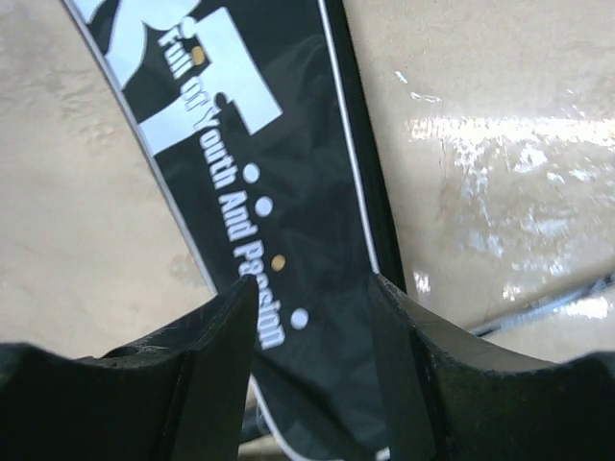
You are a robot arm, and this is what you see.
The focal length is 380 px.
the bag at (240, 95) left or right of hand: left
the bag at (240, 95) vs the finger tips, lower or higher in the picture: higher
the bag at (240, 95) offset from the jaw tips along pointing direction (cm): 14.6
